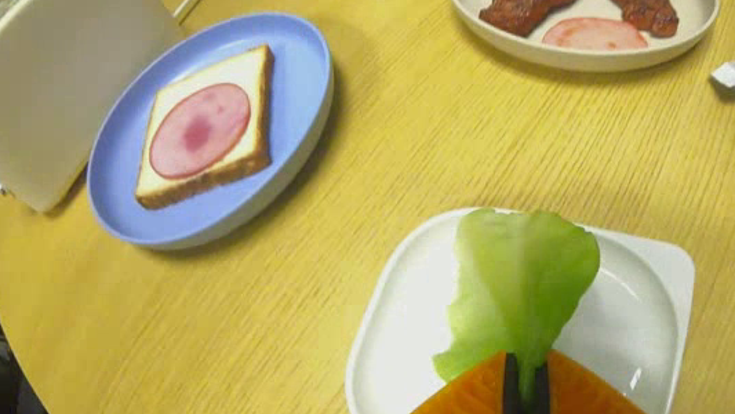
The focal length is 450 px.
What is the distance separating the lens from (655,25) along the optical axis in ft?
0.76

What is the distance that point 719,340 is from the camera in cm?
14.9

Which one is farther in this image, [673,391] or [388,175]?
[388,175]

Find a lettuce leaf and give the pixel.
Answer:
[517, 286]

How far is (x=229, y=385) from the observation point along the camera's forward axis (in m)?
0.22

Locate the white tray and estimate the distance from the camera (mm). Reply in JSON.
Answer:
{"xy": [641, 313], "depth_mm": 162}

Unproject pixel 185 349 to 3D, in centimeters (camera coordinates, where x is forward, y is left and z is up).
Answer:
(24.0, 11.5, -9.3)

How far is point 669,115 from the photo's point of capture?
0.703 ft

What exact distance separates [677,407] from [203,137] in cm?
31.9

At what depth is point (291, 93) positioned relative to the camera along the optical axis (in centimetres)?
30.5

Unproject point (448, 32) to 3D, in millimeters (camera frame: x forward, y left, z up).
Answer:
(307, -53, 147)

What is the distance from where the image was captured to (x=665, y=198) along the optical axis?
192 mm

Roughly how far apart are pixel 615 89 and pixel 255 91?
9.37 inches

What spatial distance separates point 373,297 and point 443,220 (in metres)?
0.05

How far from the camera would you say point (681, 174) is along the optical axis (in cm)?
19.5

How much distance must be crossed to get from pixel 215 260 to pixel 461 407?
19.7 cm

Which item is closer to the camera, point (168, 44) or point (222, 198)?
point (222, 198)

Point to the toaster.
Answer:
[48,64]

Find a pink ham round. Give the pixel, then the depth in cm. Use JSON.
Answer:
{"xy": [199, 130], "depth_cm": 29.6}

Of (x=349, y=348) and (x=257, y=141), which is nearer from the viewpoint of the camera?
(x=349, y=348)

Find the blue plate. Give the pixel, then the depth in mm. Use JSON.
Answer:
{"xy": [297, 79], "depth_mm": 308}

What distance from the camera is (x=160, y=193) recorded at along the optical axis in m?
0.28
